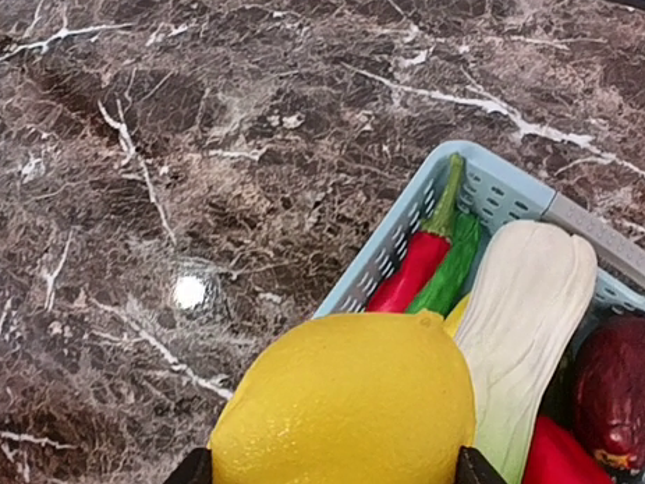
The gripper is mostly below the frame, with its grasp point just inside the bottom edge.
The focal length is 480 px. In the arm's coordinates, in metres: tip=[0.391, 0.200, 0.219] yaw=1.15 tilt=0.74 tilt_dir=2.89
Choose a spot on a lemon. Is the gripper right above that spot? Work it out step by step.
Lemon: pixel (339, 435)
Going straight down, the gripper lands at: (335, 473)
Gap right in the image ≈ 0.003 m
Gap up in the image ≈ 0.011 m
Image right, in the arm's axes = (cos(yaw), sin(yaw)) = (cos(1.15), sin(1.15)) = (0.408, 0.913)
Image up, in the arm's axes = (-sin(yaw), cos(yaw)) = (-0.913, 0.408)
Move = gap right · image right + gap up · image up = 0.003 · (0.408, 0.913) + 0.011 · (-0.913, 0.408) = (-0.009, 0.007) m
Target = tip + move = (0.391, 0.200) + (-0.009, 0.007) = (0.382, 0.207) m
Distance to move = √((-0.009)² + 0.007²) = 0.011 m
Lined up (within 0.02 m)? 0.011 < 0.02, so yes
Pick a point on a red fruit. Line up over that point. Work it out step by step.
Red fruit: pixel (633, 389)
Going straight down, the gripper lands at: (335, 473)
Gap right in the image ≈ 0.129 m
Gap up in the image ≈ 0.002 m
Image right, in the arm's axes = (cos(yaw), sin(yaw)) = (cos(1.15), sin(1.15)) = (0.408, 0.913)
Image up, in the arm's axes = (-sin(yaw), cos(yaw)) = (-0.913, 0.408)
Move = gap right · image right + gap up · image up = 0.129 · (0.408, 0.913) + 0.002 · (-0.913, 0.408) = (0.051, 0.119) m
Target = tip + move = (0.391, 0.200) + (0.051, 0.119) = (0.442, 0.319) m
Distance to move = √(0.051² + 0.119²) = 0.129 m
Lined up already (within 0.02 m)? 0.129 ≥ 0.02, so no
